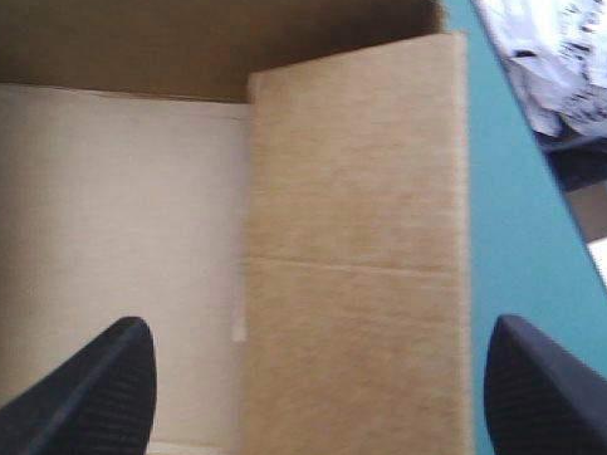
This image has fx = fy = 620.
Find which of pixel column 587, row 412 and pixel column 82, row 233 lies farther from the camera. The more distant is pixel column 82, row 233.
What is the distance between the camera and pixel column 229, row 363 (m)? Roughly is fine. Looks like 0.30 m.
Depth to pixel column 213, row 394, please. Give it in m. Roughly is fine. Around 0.30 m.
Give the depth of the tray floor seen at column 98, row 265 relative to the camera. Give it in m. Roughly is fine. That's 0.31 m.
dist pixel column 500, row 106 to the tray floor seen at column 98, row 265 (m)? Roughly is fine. roughly 0.22 m
